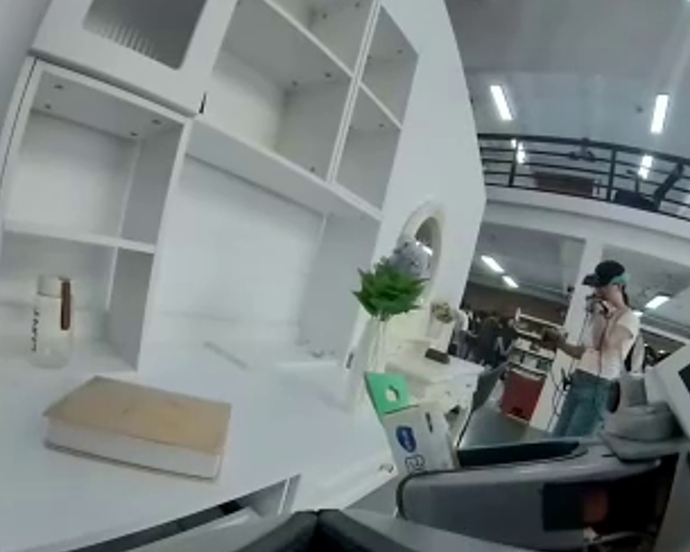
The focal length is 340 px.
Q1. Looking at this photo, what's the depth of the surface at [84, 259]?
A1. About 25.6in.

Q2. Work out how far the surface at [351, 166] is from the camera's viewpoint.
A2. About 47.9in.

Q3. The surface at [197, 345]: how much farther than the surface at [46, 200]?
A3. About 13.2in.

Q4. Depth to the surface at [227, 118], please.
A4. About 35.1in.

